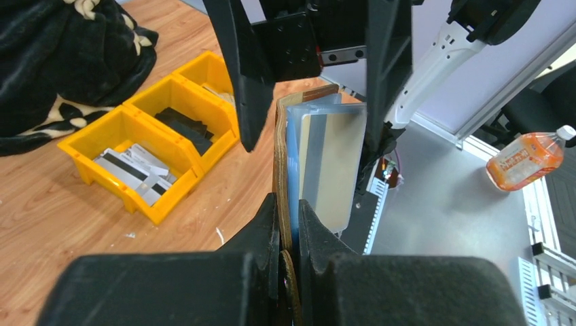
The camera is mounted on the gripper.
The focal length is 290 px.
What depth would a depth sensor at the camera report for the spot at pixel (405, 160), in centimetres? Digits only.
74.8
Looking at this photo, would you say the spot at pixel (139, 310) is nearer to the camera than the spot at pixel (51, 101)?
yes
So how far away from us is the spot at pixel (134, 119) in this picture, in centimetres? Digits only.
49.4
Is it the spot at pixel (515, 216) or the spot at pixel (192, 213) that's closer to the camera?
spot at pixel (192, 213)
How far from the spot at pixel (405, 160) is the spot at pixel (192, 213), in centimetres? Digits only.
53.0
